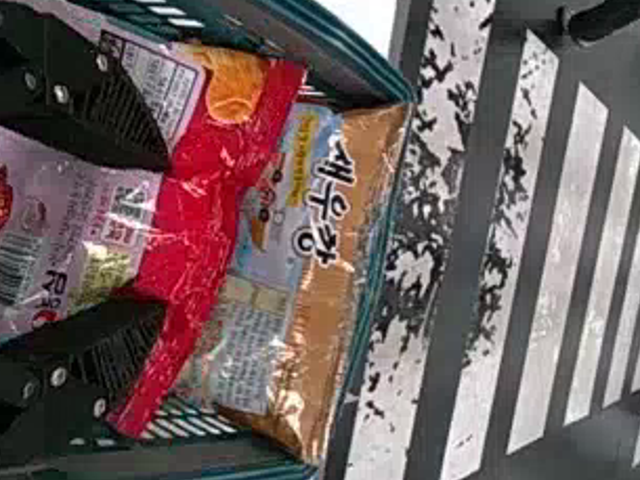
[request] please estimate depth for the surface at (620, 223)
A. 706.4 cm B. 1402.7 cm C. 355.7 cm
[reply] C.
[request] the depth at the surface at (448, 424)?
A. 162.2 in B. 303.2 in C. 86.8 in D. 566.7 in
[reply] C.
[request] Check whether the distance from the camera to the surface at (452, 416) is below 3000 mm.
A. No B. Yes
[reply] B.
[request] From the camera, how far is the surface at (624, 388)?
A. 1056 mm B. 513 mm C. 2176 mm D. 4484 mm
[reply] D.
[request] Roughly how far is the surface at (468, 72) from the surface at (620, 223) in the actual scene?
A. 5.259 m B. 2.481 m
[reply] B.
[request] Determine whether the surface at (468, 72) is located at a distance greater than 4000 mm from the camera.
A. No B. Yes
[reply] A.
